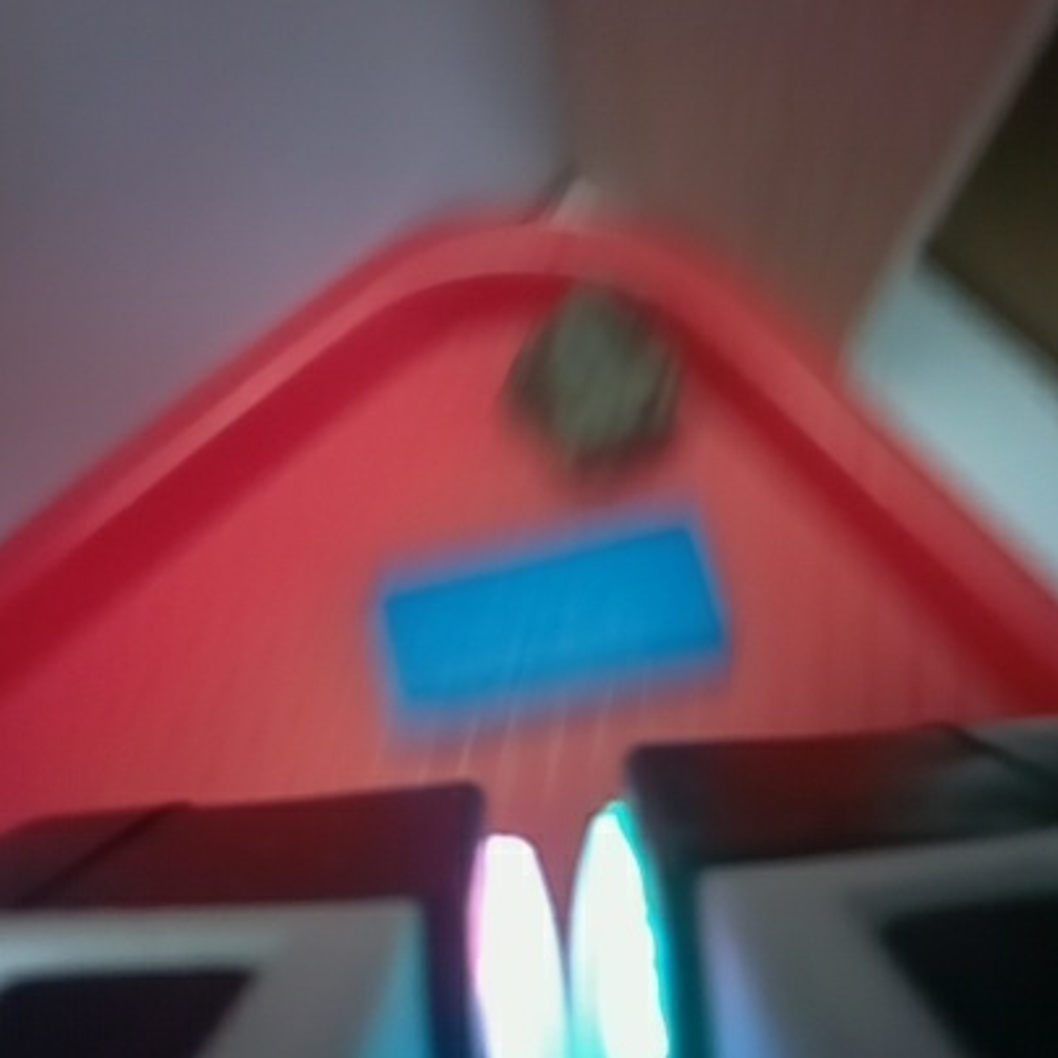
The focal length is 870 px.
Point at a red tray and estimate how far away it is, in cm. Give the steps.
Position in the image: (163, 643)
Endpoints: (467, 226), (484, 787)
Apparent size = √((484 − 467)² + (787 − 226)²) = 561 px
Physical size ≈ 10.8 cm
Depth = focal length × physical size / apparent size = 870 × 10.8 / 561 = 16.7 cm
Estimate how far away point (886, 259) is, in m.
0.123
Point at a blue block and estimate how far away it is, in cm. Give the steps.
Position in the image: (568, 617)
Endpoints: (386, 649), (715, 588)
Apparent size = √((715 − 386)² + (649 − 588)²) = 335 px
Physical size ≈ 5.9 cm
Depth = focal length × physical size / apparent size = 870 × 5.9 / 335 = 15.3 cm
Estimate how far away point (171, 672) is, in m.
0.167
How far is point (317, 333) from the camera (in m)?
0.165
